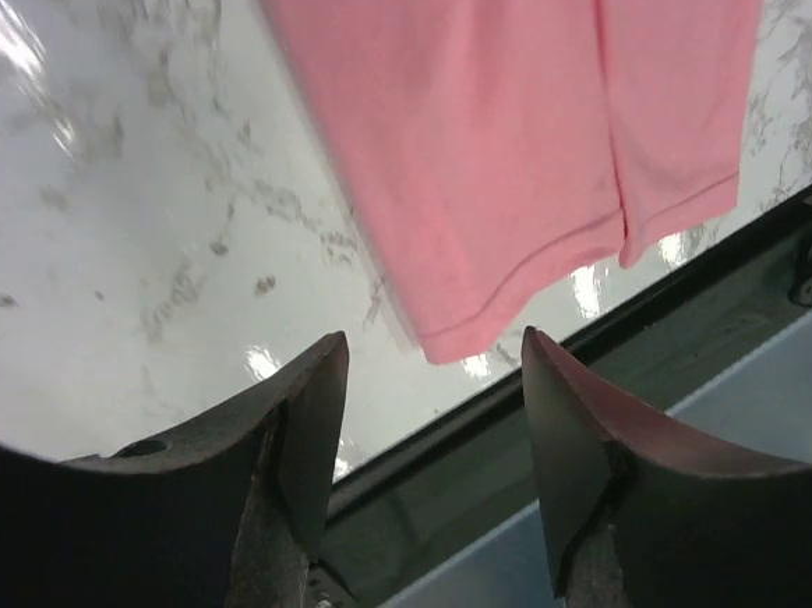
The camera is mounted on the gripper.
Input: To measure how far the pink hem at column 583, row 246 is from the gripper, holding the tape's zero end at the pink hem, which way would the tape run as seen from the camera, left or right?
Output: Left.
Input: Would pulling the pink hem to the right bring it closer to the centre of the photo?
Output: No.
